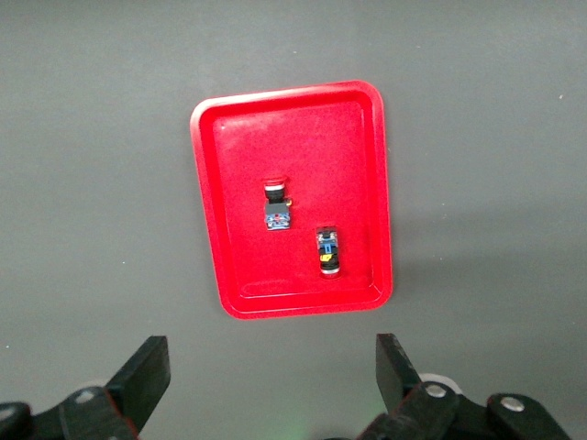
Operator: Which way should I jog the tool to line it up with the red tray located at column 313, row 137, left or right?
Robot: right
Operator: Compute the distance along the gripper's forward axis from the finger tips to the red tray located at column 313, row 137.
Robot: approximately 36.1 centimeters
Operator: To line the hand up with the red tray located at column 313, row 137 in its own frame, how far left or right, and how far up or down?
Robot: right: 3.4 centimeters and up: 15.6 centimeters
